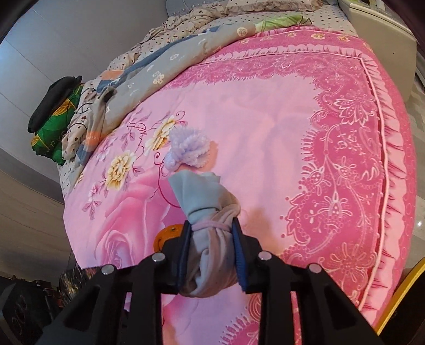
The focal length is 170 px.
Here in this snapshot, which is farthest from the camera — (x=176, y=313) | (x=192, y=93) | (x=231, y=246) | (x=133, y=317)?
(x=192, y=93)

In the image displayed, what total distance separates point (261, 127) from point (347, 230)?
190mm

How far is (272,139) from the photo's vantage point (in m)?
0.23

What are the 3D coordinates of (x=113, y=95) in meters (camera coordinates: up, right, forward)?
(0.338, -0.420, 0.582)

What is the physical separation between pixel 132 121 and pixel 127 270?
1.643 ft

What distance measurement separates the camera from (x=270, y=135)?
0.23m

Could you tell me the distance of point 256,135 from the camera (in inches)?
9.74

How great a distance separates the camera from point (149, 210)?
0.880 ft

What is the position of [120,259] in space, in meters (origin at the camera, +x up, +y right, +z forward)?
(-0.149, -0.160, 0.234)

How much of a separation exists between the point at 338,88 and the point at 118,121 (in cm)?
64.3

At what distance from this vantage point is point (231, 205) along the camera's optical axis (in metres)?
0.12

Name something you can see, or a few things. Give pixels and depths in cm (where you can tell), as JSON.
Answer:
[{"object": "pink rose-print cover", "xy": [292, 149], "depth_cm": 20.6}, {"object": "orange", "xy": [166, 236]}]

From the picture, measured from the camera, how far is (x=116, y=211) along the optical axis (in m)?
0.30

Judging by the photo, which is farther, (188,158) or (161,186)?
(161,186)

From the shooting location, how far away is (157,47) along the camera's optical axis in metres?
0.90

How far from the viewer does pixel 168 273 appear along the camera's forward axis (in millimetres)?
69

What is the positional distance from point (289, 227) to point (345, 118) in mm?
181

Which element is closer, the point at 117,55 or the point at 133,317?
the point at 133,317
